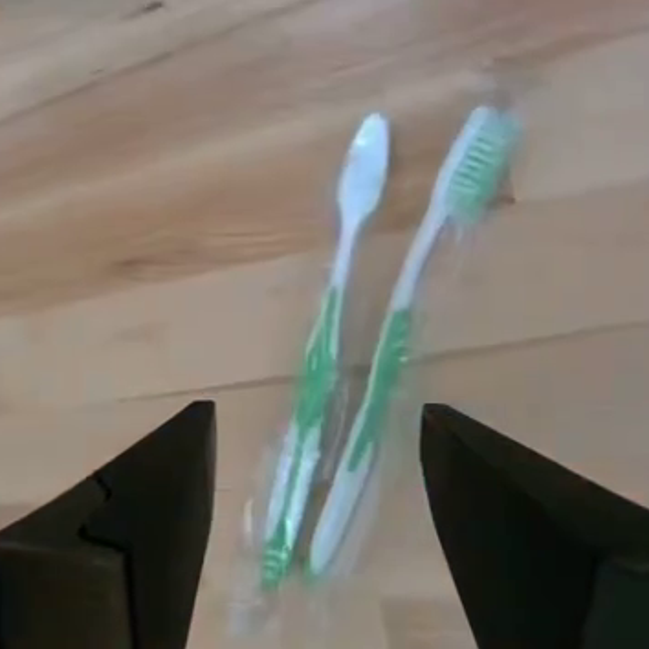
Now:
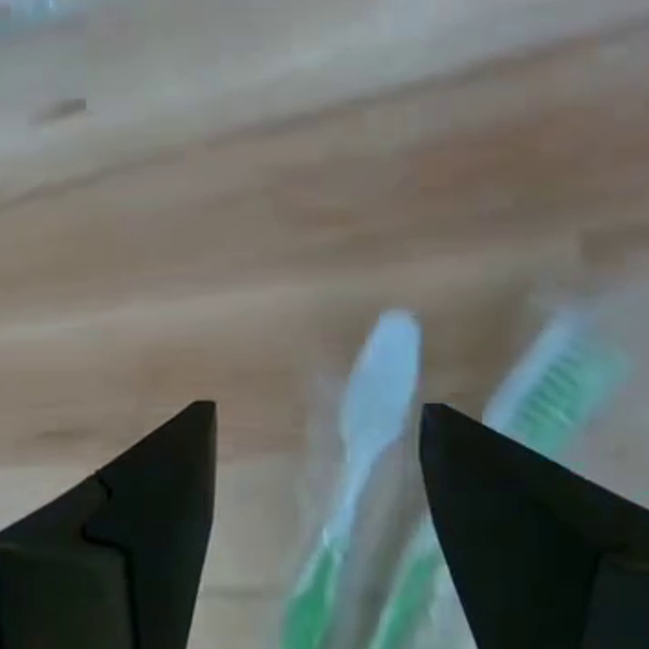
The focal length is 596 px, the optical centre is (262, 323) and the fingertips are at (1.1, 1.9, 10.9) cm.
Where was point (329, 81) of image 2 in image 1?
out of view
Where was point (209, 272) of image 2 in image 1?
[243, 115]
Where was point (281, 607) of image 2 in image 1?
[293, 390]
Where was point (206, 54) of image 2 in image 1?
out of view
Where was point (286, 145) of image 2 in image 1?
[303, 18]
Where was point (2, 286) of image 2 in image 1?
[90, 148]
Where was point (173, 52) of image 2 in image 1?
out of view
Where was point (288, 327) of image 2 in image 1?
[299, 146]
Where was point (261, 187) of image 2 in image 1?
[285, 49]
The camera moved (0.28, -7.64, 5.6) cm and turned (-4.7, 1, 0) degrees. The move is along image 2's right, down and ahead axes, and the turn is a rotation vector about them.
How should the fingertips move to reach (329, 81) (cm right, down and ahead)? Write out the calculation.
In image 1: out of view, so can't triangulate
Estimated depth ≈ 12.1 cm
Right of the camera = (x - centre x) × depth / focal length = (329 - 262) × 12.1 / 596 = 1.4 cm
Down from the camera = (y - centre y) × depth / focal length = (81 - 323) × 12.1 / 596 = -4.9 cm
From the fingertips = (right, down, depth) - fingertips = (1.4, -4.9, 12.1) - (1.1, 1.9, 10.9) = (0.3, -6.8, 1.2) cm
If I closed now, would that point be between the fingertips? no
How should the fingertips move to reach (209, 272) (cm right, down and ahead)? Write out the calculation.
In image 1: (243, 115)
Lens distortion: small
Corrected for the turn = (243, 115) rotated by (4.7, -1, 0) degrees = (232, 58)
Shift in y = 58 - 272 = -214 px
Pixels from centre = 58 - 323 = -265 px
Depth = (focal length × move down - pixels from centre × move ahead) / shift = (596 × (-7.64) - (-265) × 5.6) / (-214) = (-4553.44 - (-1484)) / (-214) = -3069.44 / (-214) = 14.3 cm
Right of the camera = (x - centre x) × depth / focal length = (209 - 262) × 14.3 / 596 = -1.3 cm
Down from the camera = (y - centre y) × depth / focal length = (272 - 323) × 14.3 / 596 = -1.2 cm
From the fingertips = (right, down, depth) - fingertips = (-1.3, -1.2, 14.3) - (1.1, 1.9, 10.9) = (-2.4, -3.1, 3.4) cm
If I closed now, would that point be between the fingertips? no
